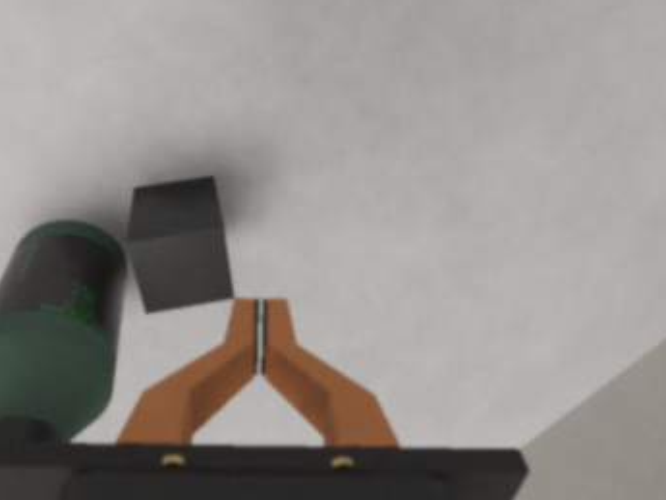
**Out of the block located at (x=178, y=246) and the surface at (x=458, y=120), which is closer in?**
the block located at (x=178, y=246)

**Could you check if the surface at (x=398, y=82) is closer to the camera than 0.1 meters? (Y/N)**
N

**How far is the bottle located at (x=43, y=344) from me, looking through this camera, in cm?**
18.1 centimeters

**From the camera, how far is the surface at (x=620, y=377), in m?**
1.694 meters

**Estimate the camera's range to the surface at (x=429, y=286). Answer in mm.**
349 millimeters

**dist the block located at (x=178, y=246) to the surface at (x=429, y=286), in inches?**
7.4 inches

